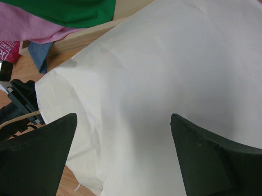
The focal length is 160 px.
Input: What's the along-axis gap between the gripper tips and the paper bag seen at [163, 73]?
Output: 62 mm.
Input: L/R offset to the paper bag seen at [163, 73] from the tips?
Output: 47 mm right.
